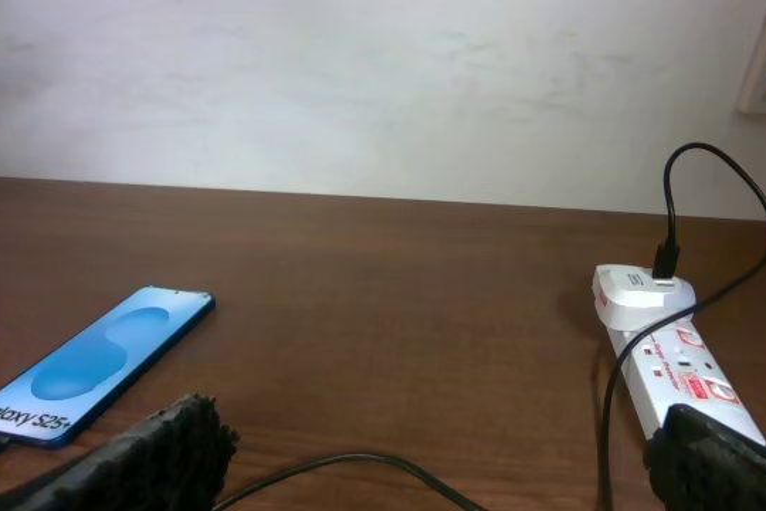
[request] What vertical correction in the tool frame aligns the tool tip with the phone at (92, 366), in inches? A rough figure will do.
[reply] down by 5 in
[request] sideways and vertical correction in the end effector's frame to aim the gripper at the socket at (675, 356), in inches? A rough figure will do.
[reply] right by 7 in, down by 5 in
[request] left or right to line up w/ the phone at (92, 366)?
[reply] left
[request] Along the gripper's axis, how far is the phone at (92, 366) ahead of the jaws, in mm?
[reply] 188 mm
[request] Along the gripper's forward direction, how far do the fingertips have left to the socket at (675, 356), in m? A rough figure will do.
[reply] 0.20 m
